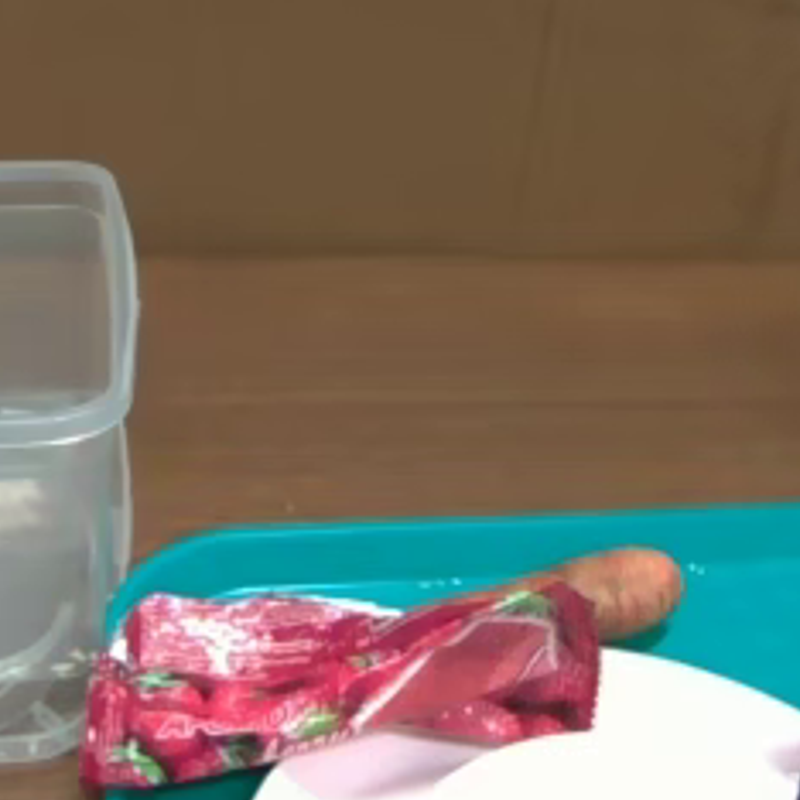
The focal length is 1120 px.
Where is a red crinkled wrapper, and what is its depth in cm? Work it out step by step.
Position in the image: (237, 682)
Endpoints: (91, 692), (597, 679)
Apparent size = sqrt((597 - 91)^2 + (692 - 679)^2) = 506 px
Actual size ≈ 13.0 cm
Depth = focal length * actual size / apparent size = 1120 * 13.0 / 506 = 28.8 cm
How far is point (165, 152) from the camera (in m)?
0.59
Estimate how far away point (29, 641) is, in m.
0.31
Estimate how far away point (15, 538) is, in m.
0.28
